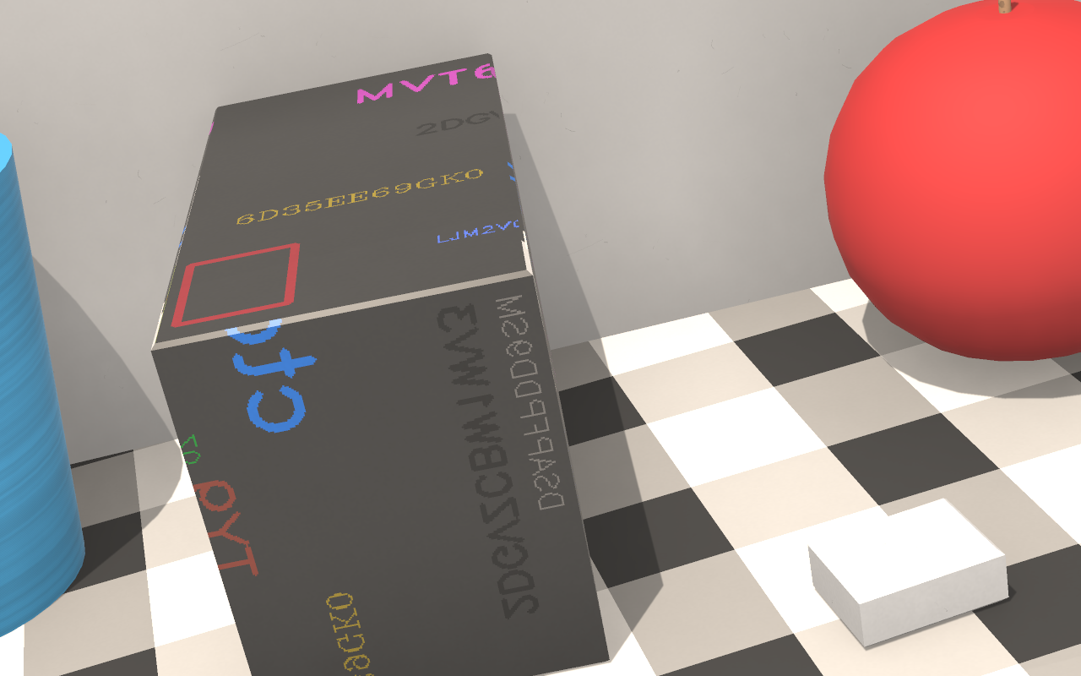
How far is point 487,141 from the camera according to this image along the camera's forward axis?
1.135 feet

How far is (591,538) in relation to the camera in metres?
0.36

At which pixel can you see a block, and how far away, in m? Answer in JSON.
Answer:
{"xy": [908, 571], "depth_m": 0.312}

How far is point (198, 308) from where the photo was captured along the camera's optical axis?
0.30 metres

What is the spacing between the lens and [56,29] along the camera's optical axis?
387 millimetres

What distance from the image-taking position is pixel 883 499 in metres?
0.35

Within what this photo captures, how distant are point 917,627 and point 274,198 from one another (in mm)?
142

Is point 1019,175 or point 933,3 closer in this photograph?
point 1019,175

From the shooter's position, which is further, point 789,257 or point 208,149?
point 789,257

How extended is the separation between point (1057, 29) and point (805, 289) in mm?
105

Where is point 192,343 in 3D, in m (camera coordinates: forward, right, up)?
(0.288, -0.056, -0.001)

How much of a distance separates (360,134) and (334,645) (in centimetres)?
10.7

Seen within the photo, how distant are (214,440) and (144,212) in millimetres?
125

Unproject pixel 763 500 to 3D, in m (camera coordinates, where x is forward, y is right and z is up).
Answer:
(0.361, 0.045, -0.033)

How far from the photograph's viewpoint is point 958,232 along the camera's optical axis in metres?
0.35

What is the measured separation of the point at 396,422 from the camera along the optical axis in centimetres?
29.8

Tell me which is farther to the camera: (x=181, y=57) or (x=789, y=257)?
(x=789, y=257)

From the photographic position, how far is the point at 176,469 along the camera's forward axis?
0.42 m
